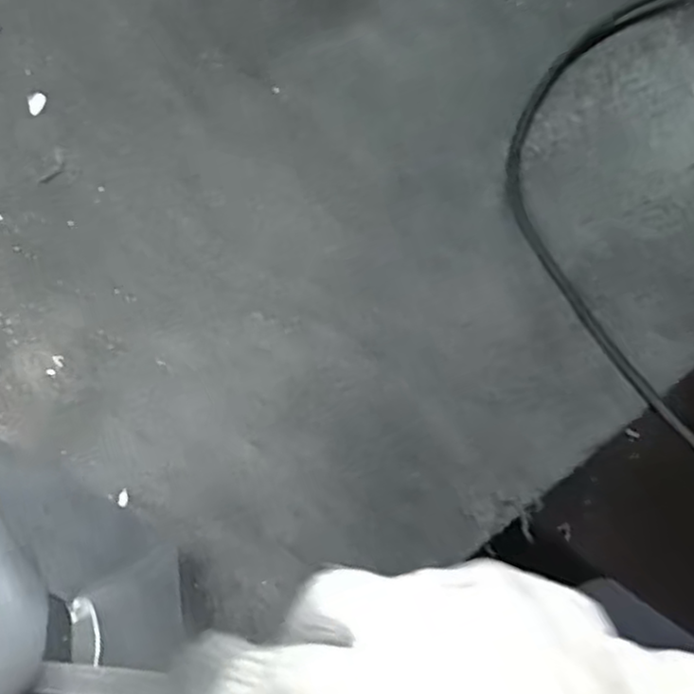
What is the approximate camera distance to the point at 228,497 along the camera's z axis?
1.126 feet

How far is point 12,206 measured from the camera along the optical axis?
364 millimetres

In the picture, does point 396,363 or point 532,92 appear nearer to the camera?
point 396,363

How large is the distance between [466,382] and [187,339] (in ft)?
0.458

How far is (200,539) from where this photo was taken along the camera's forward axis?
338 mm

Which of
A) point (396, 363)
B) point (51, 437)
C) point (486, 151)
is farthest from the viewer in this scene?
point (486, 151)

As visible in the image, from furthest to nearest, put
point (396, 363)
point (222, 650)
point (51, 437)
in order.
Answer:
point (396, 363), point (51, 437), point (222, 650)

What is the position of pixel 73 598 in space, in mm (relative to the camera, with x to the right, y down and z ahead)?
(-96, 87, 251)

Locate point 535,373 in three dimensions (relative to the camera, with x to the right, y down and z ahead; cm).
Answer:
(9.0, 1.1, 37.7)

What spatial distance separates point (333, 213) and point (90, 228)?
0.132 m

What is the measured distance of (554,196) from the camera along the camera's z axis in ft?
1.339

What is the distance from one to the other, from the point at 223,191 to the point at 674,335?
24.1 cm

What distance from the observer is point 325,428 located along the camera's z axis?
35.9 centimetres

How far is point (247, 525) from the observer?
0.342 m

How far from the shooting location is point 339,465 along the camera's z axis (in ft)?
1.168

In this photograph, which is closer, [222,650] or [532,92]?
[222,650]

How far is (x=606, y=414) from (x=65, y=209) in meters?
0.295

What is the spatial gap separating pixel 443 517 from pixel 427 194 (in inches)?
6.60

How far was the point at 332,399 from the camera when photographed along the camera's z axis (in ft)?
1.191

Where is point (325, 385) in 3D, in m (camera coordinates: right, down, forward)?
(-0.012, 0.018, 0.364)

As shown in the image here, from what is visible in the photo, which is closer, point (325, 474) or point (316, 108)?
point (325, 474)

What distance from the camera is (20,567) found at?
0.753 feet

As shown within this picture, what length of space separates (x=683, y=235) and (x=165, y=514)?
30.7 centimetres
